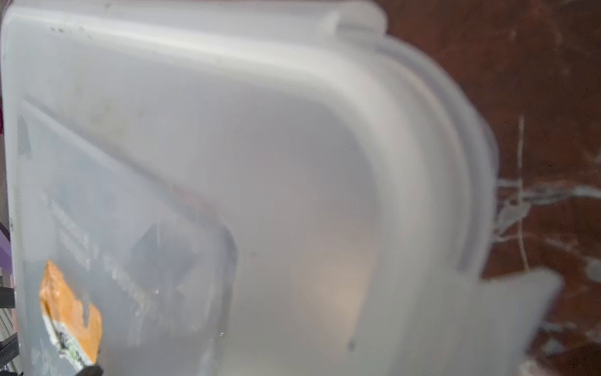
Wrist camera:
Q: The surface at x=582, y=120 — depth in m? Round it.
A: Approximately 0.10 metres.
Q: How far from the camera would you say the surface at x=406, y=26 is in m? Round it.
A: Approximately 0.12 metres.
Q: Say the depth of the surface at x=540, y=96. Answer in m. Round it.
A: Approximately 0.10 metres.
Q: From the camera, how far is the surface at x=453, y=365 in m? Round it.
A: Approximately 0.10 metres.
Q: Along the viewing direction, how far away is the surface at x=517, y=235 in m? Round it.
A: Approximately 0.11 metres.
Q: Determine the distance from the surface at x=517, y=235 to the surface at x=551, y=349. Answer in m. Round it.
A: Approximately 0.03 metres.
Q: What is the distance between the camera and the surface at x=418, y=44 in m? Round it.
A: Approximately 0.12 metres.
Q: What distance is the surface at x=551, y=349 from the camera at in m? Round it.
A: Approximately 0.11 metres.
